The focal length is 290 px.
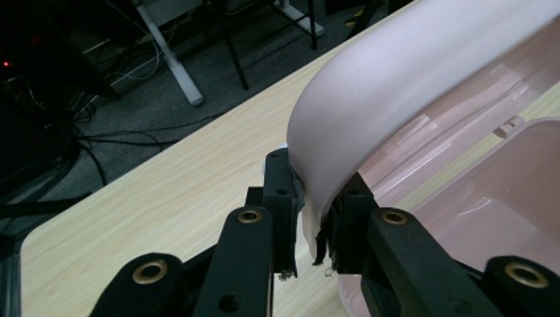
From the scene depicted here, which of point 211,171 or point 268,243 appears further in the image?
point 211,171

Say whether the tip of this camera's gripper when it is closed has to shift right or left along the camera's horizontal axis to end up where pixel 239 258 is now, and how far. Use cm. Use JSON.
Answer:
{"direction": "left", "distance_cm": 1.8}

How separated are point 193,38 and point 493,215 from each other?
6.004 ft

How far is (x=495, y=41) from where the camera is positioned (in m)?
0.062

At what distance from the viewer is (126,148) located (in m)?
1.370

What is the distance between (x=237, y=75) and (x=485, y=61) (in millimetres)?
1526

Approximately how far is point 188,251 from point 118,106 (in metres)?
1.486

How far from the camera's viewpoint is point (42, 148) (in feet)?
4.132

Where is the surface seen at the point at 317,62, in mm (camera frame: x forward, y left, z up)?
(492, -65, 165)

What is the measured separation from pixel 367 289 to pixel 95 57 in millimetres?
2257

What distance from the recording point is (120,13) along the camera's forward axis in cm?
148.8

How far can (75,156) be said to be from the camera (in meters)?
1.387

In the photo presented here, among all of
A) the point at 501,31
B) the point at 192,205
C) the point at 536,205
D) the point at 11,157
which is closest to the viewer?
the point at 501,31

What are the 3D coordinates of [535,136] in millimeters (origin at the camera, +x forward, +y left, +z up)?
(229, -206, 18)

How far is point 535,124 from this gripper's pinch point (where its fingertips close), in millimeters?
217

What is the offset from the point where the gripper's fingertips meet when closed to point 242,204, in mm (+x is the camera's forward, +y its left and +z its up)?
(257, 58, -51)

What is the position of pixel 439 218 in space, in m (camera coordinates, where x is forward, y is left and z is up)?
(0.305, -0.171, -0.064)

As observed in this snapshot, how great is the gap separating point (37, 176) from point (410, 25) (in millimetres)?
1728

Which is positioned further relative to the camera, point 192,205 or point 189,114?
point 189,114

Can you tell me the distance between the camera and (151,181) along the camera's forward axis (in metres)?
0.422

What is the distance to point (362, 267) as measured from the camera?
0.267 ft

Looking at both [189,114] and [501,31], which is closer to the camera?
[501,31]

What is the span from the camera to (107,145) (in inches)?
55.19

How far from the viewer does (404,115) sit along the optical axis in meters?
0.064

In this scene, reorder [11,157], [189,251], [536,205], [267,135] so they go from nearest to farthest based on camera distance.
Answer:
[536,205]
[189,251]
[267,135]
[11,157]

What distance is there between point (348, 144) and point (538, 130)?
24.3 centimetres

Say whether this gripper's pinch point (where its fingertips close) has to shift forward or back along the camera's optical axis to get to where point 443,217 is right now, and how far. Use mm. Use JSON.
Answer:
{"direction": "forward", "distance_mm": 193}
